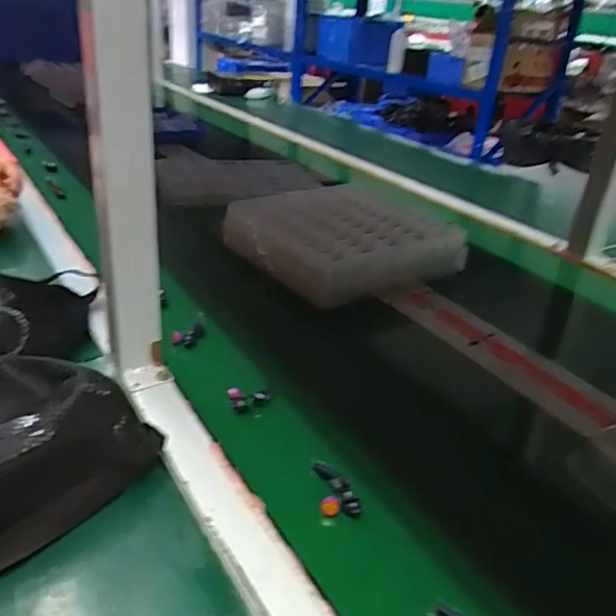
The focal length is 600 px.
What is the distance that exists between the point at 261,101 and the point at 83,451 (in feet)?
6.773

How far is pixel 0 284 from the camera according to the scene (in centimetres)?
56.5

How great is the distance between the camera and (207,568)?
39.2 centimetres

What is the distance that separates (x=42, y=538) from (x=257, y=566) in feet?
0.477

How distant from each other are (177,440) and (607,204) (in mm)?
757

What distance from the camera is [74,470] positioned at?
41.3 centimetres

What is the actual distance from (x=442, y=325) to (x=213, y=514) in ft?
1.242

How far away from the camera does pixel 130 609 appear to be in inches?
14.27

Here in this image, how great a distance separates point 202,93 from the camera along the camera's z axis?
2.327 meters

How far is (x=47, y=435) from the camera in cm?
41.3

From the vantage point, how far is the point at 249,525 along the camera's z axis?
1.389 feet

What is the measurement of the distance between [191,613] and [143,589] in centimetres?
3.6

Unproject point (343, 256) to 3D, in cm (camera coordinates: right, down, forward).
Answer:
(4.5, -6.5, 75.6)

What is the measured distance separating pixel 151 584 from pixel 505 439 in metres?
0.584

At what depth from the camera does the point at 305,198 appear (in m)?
0.917

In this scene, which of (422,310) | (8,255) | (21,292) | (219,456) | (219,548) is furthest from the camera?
(8,255)

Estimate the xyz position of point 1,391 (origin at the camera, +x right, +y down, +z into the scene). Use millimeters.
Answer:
(-214, 59, 417)

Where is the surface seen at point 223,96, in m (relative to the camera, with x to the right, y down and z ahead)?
(-0.322, -0.805, 2.269)

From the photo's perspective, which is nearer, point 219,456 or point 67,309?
point 219,456

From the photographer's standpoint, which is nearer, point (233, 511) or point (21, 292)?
point (233, 511)

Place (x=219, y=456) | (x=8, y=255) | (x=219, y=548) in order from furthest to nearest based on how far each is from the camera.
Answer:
(x=8, y=255)
(x=219, y=456)
(x=219, y=548)

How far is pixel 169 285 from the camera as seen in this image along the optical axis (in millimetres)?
729

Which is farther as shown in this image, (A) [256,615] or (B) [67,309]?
(B) [67,309]
